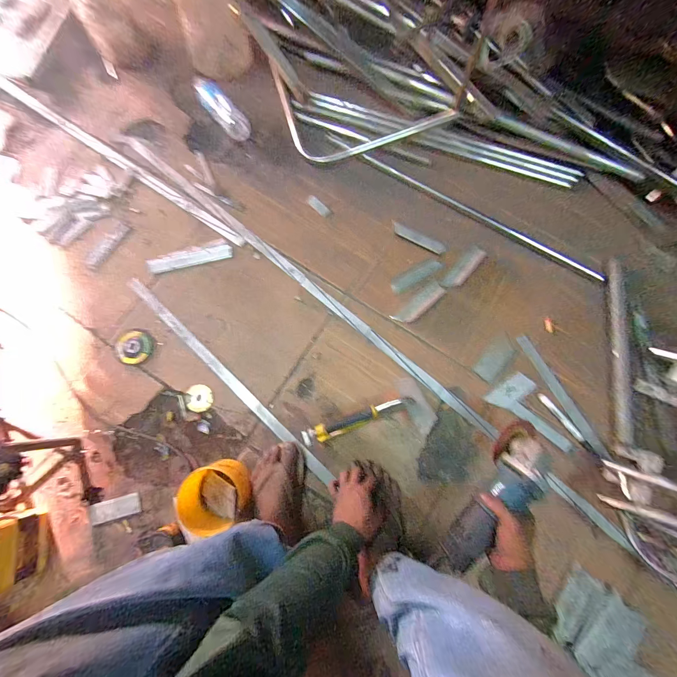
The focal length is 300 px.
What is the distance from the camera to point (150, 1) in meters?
0.72

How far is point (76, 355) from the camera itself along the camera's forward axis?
657mm

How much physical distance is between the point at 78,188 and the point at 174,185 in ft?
0.74

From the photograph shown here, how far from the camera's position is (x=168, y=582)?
0.33 meters

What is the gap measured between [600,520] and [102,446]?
1012mm

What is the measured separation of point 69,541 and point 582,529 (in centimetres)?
100.2

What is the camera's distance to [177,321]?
2.203 ft

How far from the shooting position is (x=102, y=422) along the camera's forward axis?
2.064 feet

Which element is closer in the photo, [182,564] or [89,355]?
[182,564]

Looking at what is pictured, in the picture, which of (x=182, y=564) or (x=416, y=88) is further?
(x=416, y=88)

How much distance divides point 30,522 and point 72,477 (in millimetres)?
90

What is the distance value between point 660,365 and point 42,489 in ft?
4.08

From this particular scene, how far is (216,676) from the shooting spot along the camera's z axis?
23.9cm

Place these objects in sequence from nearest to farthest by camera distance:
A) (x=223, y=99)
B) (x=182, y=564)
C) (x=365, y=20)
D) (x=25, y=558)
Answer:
(x=182, y=564) → (x=25, y=558) → (x=365, y=20) → (x=223, y=99)

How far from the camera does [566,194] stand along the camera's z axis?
76.3cm

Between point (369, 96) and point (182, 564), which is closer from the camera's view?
point (182, 564)

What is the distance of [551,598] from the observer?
1.817 feet

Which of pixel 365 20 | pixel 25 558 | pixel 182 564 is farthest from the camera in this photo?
pixel 365 20

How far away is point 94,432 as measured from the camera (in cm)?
62.6

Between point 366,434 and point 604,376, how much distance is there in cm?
51.1

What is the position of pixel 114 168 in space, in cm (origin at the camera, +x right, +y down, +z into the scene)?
(-54.7, -41.7, 72.4)

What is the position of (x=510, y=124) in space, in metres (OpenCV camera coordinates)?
(0.408, -0.509, 0.704)

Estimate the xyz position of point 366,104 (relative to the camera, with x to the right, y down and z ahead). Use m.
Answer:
(0.073, -0.603, 0.764)
